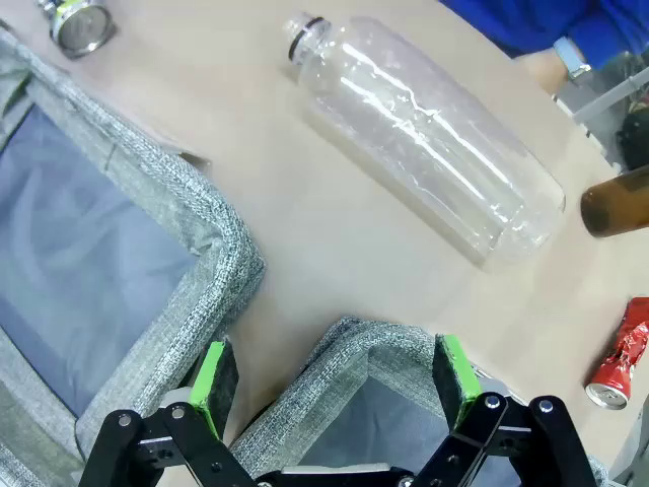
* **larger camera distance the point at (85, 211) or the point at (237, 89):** point at (237, 89)
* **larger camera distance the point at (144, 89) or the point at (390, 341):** point at (144, 89)
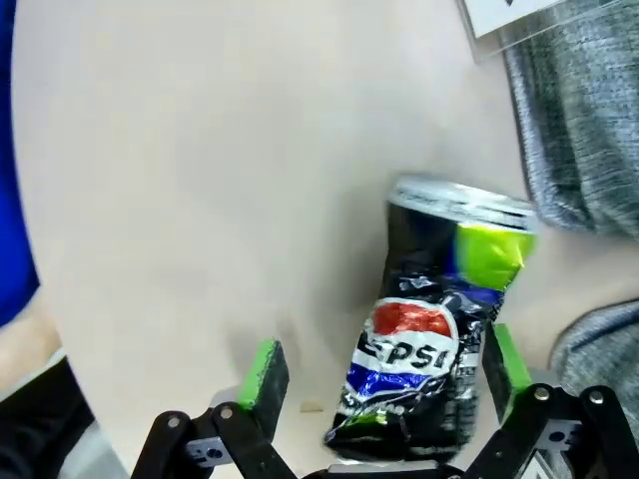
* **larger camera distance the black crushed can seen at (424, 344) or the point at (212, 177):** point at (212, 177)
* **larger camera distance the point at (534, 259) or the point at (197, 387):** point at (197, 387)
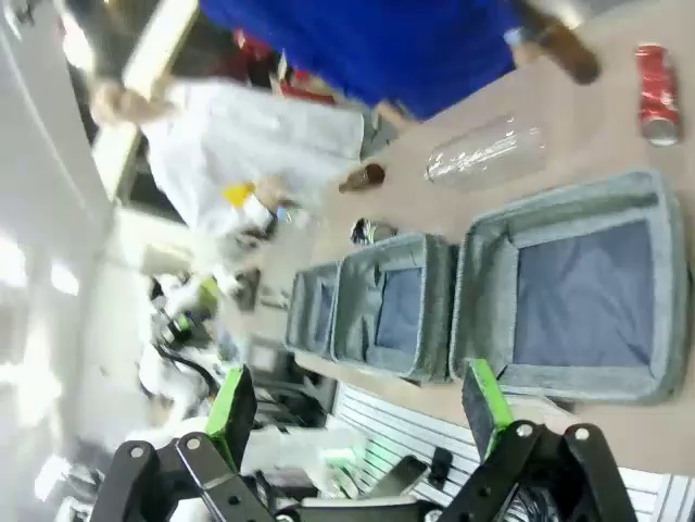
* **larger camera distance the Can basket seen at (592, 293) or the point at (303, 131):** point at (303, 131)
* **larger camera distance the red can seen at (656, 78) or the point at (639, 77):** point at (639, 77)
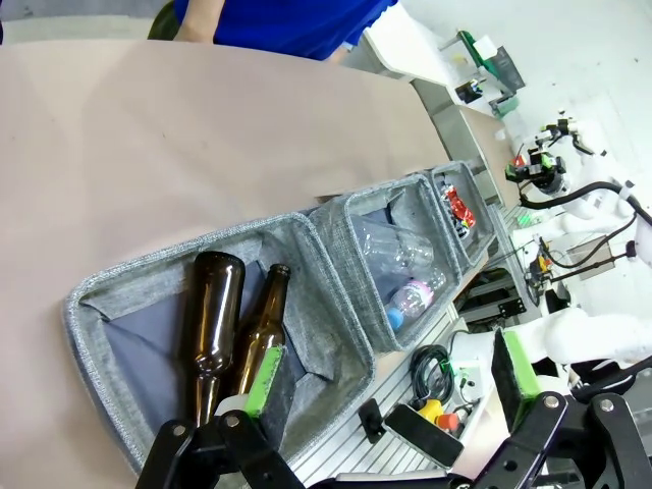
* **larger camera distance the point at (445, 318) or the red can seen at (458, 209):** point at (445, 318)
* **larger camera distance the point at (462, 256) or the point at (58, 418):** point at (462, 256)
